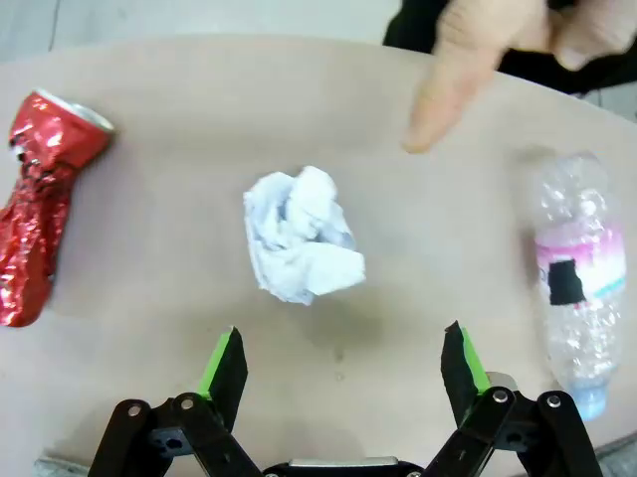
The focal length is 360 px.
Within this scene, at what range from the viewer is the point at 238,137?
0.18 meters

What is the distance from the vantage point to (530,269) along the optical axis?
7.69 inches

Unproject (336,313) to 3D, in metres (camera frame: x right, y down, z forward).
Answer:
(0.008, 0.037, 0.190)

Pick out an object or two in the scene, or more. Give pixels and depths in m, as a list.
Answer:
- tabletop (199, 119): 0.175 m

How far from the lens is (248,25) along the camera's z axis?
0.99m

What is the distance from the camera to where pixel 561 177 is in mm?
156

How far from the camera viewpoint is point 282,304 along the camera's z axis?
187mm

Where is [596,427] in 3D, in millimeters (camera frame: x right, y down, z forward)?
(240, 161, 217)

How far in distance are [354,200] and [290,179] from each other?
3.8 centimetres

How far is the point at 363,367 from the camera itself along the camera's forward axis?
0.19 metres

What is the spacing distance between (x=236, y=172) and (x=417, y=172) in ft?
0.31

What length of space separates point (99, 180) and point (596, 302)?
281 mm

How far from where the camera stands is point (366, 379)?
195 millimetres

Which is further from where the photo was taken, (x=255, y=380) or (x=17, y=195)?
(x=255, y=380)

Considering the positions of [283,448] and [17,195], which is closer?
[17,195]

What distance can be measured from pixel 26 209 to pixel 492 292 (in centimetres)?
25.5

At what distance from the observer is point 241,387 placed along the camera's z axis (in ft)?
0.42

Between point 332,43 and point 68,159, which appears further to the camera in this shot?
point 332,43
